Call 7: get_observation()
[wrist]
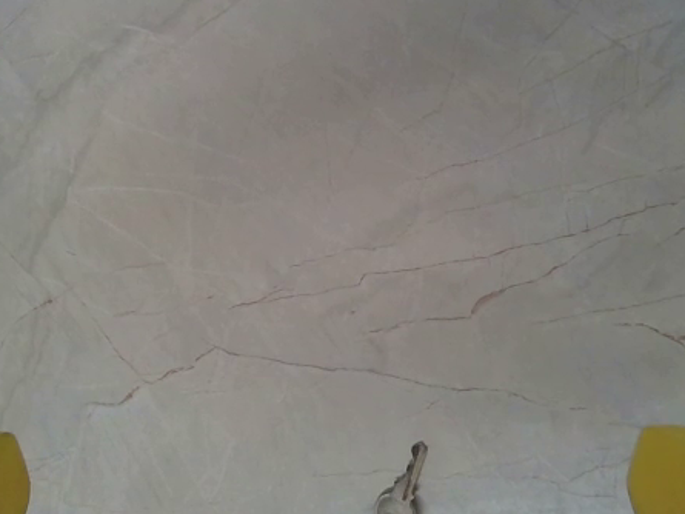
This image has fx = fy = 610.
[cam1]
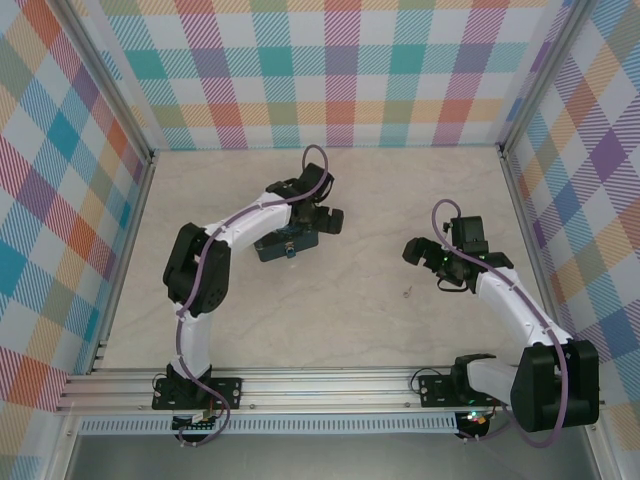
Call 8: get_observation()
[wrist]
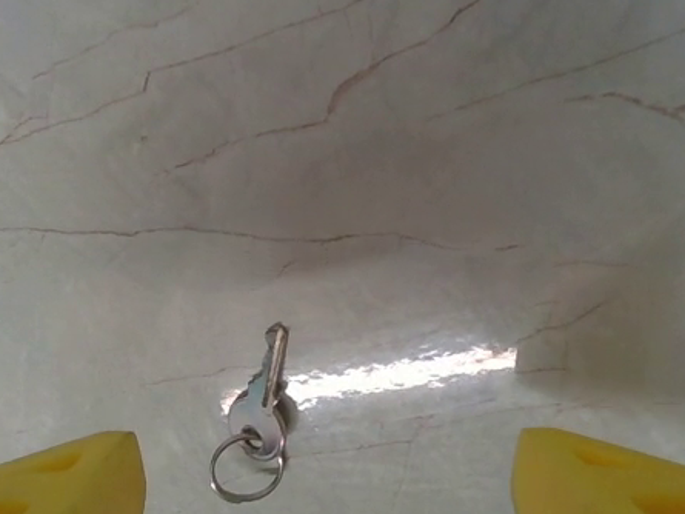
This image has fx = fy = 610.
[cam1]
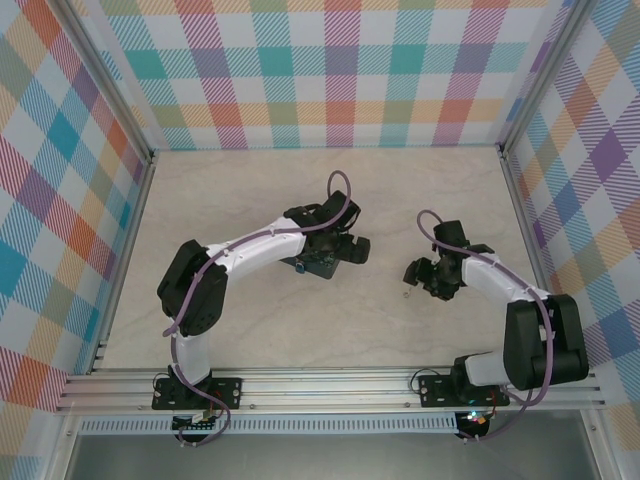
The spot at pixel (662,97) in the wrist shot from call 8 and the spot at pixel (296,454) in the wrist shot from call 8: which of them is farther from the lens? Comparing how far the spot at pixel (662,97) in the wrist shot from call 8 and the spot at pixel (296,454) in the wrist shot from call 8 are from the camera, the farther is the spot at pixel (296,454) in the wrist shot from call 8.
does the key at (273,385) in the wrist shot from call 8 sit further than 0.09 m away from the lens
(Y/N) Y
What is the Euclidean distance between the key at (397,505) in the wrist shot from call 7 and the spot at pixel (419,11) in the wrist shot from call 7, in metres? The Euclidean distance from the key at (397,505) in the wrist shot from call 7 to the spot at pixel (419,11) in the wrist shot from call 7 measures 0.15 m.
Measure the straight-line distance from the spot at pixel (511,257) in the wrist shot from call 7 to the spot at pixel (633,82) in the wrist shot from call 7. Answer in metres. As the crow flies, the spot at pixel (511,257) in the wrist shot from call 7 to the spot at pixel (633,82) in the wrist shot from call 7 is 0.05 m.
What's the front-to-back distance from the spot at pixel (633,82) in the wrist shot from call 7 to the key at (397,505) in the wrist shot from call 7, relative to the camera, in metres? Along the optical axis, the key at (397,505) in the wrist shot from call 7 is offset behind the spot at pixel (633,82) in the wrist shot from call 7 by 0.03 m.
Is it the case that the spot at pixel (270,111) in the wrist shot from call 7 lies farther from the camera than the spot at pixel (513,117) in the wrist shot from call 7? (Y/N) Y
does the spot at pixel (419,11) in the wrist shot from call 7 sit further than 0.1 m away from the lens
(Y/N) Y
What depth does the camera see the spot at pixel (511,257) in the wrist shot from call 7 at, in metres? The image puts the spot at pixel (511,257) in the wrist shot from call 7 at a depth of 0.17 m.
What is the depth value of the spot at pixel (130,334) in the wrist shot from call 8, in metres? The spot at pixel (130,334) in the wrist shot from call 8 has a depth from the camera of 0.13 m.
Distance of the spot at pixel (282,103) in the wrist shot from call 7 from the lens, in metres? The depth of the spot at pixel (282,103) in the wrist shot from call 7 is 0.20 m.
